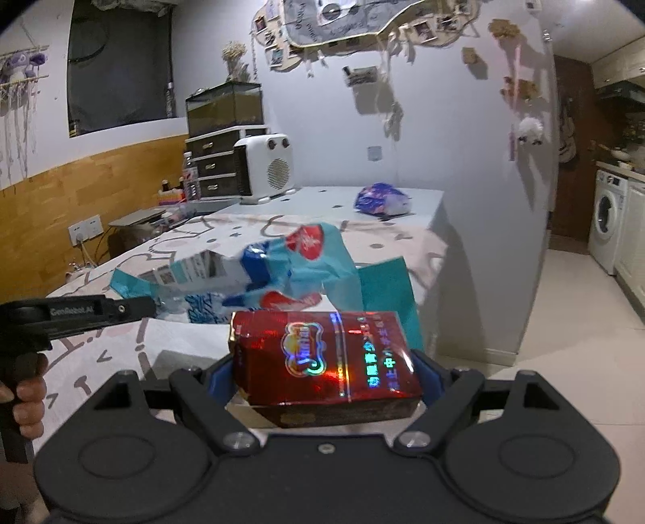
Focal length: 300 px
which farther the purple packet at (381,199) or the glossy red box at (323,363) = the purple packet
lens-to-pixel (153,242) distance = 27.7 in
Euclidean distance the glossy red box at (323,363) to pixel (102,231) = 55.0 in
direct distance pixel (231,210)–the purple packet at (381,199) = 20.4 in
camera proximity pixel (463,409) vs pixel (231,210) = pixel (463,409)
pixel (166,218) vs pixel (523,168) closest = pixel (523,168)
